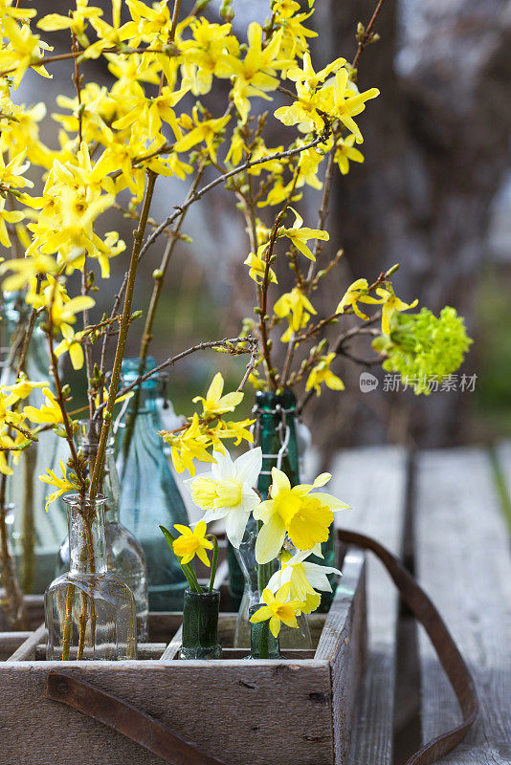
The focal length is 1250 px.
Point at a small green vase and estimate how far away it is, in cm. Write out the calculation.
Location: (201, 625)
Opposite edges: (199, 658), (205, 587)
Size in the image = √((205 − 199)² + (658 − 587)²) = 71 px
Actual size ≈ 6.9 cm
Depth = focal length × actual size ÷ size in the image = 1250 × 6.9 ÷ 71 = 121.5 cm
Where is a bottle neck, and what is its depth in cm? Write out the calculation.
Location: (277, 437)
Opposite edges: (266, 497), (274, 393)
Size in the image = √((274 − 266)² + (497 − 393)²) = 104 px
Actual size ≈ 11.5 cm
Depth = focal length × actual size ÷ size in the image = 1250 × 11.5 ÷ 104 = 138.2 cm
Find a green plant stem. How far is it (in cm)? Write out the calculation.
Location: (121, 337)
Opposite edges: (92, 500), (149, 170)
Size in the image = √((149 − 92)² + (500 − 170)²) = 335 px
Actual size ≈ 31.0 cm
Depth = focal length × actual size ÷ size in the image = 1250 × 31.0 ÷ 335 = 115.7 cm
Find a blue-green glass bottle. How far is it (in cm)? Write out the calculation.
Location: (149, 490)
Opposite edges: (132, 360), (166, 610)
Size in the image = √((166 − 132)² + (610 − 360)²) = 252 px
Actual size ≈ 28.8 cm
Depth = focal length × actual size ÷ size in the image = 1250 × 28.8 ÷ 252 = 142.9 cm
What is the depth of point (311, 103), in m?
1.174
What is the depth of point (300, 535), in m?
1.133
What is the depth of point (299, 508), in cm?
112.8
